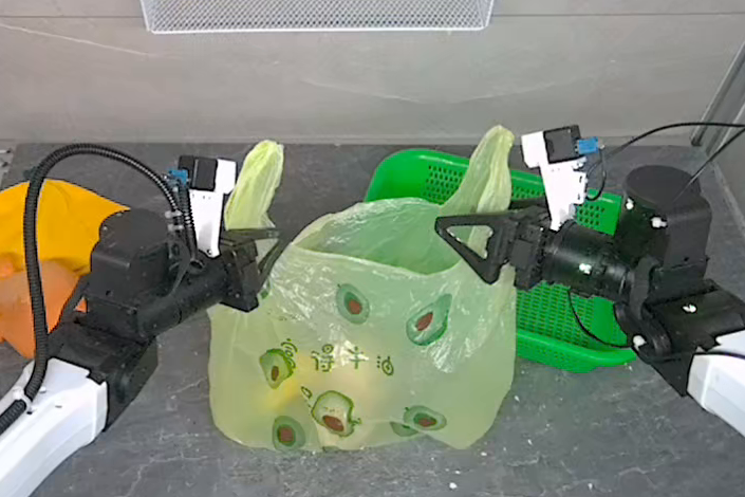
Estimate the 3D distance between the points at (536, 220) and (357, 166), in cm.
53.9
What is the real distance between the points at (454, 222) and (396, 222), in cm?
14.3
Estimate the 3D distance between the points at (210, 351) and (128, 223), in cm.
22.0
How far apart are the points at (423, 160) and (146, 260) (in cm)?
55.5
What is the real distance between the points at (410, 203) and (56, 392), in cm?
43.5
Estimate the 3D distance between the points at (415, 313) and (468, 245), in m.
0.084
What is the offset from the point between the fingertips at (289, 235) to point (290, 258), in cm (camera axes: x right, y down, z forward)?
0.1, 2.4, -0.8
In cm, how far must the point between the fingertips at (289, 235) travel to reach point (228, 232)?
7.9
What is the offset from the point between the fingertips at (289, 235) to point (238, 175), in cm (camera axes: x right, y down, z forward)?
-4.6, -5.9, -7.2
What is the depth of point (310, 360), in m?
0.795
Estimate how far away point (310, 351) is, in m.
0.792
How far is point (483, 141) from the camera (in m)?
0.773
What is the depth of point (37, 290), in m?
0.610
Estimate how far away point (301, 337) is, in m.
0.791
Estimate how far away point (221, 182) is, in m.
0.717
